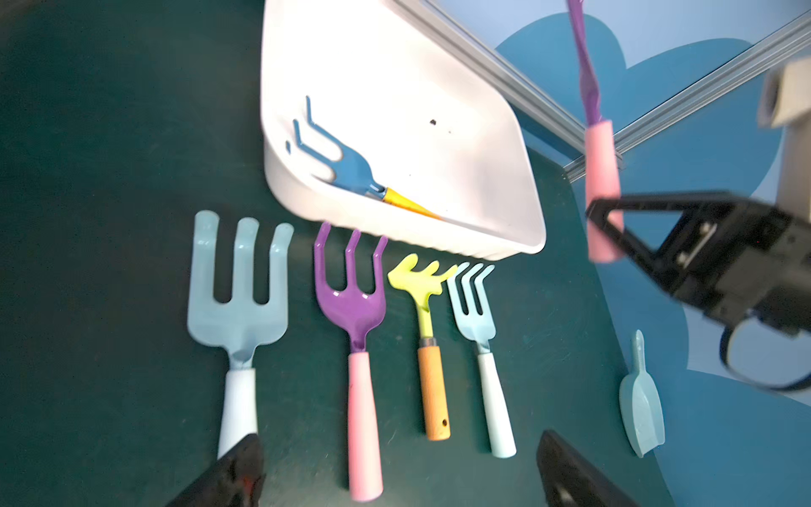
[INFO] the pink handle @ <364, 446> lateral side vs the fingertips: left
[INFO] the yellow handle @ <435, 404> sideways correction (cm): 3.1 right
[INFO] the pink handle @ <364, 446> vert. offset from the gripper axis, wrist cam (cm): 12.0 down
[INFO] the yellow handle @ <435, 404> depth along approach from the jaw tips (cm): 11.7
[INFO] the pink handle @ <364, 446> approach depth from the gripper tips (cm): 7.2
